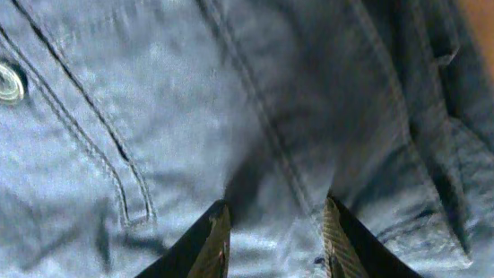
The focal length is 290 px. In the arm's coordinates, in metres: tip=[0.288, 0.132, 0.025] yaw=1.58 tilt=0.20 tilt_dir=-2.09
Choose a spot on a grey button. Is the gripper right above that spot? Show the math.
Grey button: at (6, 77)
Spot straight below the gripper: (282, 190)
Gap right in the image ≈ -0.107 m
Gap up in the image ≈ 0.041 m
Image right, in the arm's axes = (cos(yaw), sin(yaw)) = (cos(1.58), sin(1.58)) = (-0.009, 1.000)
Image up, in the arm's axes = (-sin(yaw), cos(yaw)) = (-1.000, -0.009)
Move = gap right × image right + gap up × image up = -0.107 × (-0.009, 1.000) + 0.041 × (-1.000, -0.009) = (-0.040, -0.107) m
Target = tip + move = (0.288, 0.132) + (-0.040, -0.107) = (0.248, 0.025) m
Distance to move = √((-0.040)² + (-0.107)²) = 0.114 m
Lined up (within 0.02 m)? 0.114 ≥ 0.02, so no
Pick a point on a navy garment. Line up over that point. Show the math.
Navy garment: at (264, 81)
Spot straight below the gripper: (282, 190)
Gap right in the image ≈ -0.008 m
Gap up in the image ≈ 0.042 m
Image right, in the arm's axes = (cos(yaw), sin(yaw)) = (cos(1.58), sin(1.58)) = (-0.009, 1.000)
Image up, in the arm's axes = (-sin(yaw), cos(yaw)) = (-1.000, -0.009)
Move = gap right × image right + gap up × image up = -0.008 × (-0.009, 1.000) + 0.042 × (-1.000, -0.009) = (-0.042, -0.008) m
Target = tip + move = (0.288, 0.132) + (-0.042, -0.008) = (0.246, 0.124) m
Distance to move = √((-0.042)² + (-0.008)²) = 0.043 m
Lined up already (within 0.02 m)? 0.043 ≥ 0.02, so no
